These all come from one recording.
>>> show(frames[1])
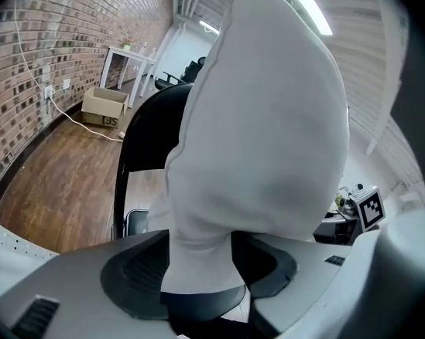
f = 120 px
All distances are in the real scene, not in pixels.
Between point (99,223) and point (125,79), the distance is 296 centimeters.
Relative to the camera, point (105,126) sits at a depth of 92 centimeters.
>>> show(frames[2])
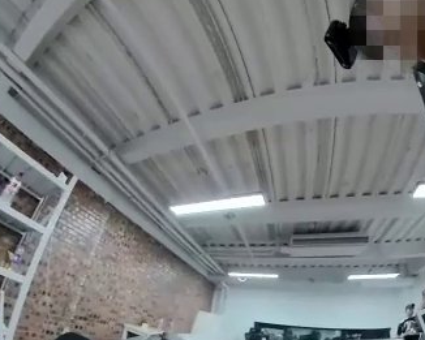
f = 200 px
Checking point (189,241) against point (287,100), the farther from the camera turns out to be point (189,241).
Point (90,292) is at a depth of 184 centimeters.
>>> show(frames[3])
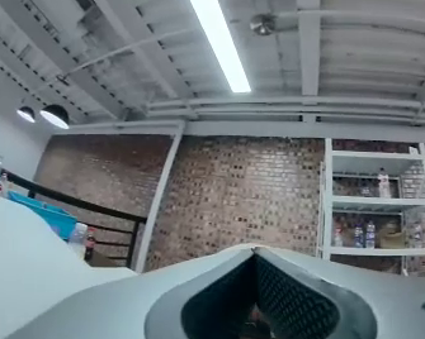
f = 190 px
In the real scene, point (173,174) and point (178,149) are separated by 40 centimeters, point to point.
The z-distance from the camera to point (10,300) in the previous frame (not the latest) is 97 centimeters.
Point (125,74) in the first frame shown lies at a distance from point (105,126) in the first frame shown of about 188 centimeters.
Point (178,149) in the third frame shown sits 312 centimeters from the camera.
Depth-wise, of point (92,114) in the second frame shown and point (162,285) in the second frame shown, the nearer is point (92,114) in the second frame shown.
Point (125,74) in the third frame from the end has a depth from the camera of 168 centimeters.
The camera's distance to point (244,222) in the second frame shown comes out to 312 centimeters.
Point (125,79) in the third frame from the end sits 180 centimeters from the camera.
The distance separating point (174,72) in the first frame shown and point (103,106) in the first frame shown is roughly 403 centimeters.
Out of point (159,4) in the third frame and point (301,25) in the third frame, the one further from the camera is point (159,4) in the third frame.
